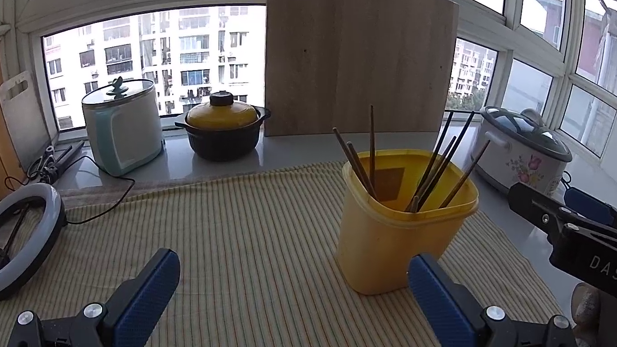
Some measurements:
deeper of the striped cloth at [263, 317] and the yellow lid at [223, 112]: The yellow lid.
the yellow lid at [223, 112] longest visible dimension: 13.8 centimeters.
